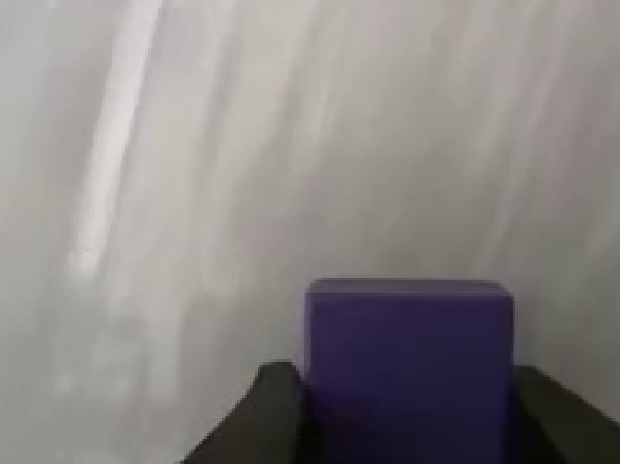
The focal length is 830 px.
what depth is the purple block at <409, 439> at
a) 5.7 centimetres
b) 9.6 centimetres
b) 9.6 centimetres
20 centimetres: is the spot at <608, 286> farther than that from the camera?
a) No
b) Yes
a) No
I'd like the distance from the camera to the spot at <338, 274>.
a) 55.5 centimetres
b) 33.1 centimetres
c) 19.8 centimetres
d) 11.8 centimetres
d) 11.8 centimetres
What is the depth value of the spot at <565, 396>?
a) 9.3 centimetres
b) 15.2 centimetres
a) 9.3 centimetres
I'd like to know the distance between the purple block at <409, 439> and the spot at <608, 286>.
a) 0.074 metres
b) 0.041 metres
b) 0.041 metres
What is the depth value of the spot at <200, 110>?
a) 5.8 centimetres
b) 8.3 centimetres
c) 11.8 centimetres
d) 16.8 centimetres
c) 11.8 centimetres
